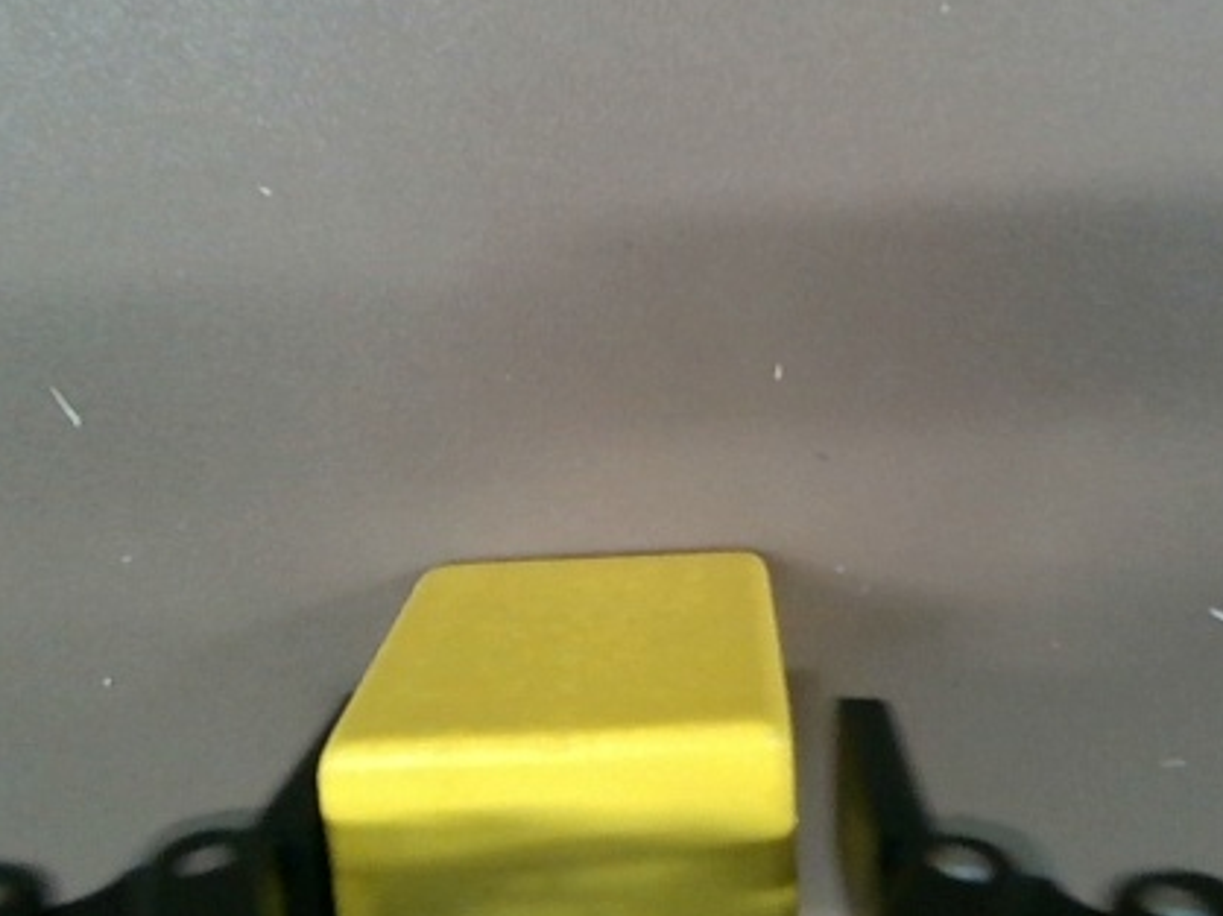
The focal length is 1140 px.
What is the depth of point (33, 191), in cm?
15.4
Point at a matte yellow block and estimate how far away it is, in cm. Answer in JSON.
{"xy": [560, 785], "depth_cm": 11.8}
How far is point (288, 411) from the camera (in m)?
0.160
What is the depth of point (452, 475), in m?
0.162
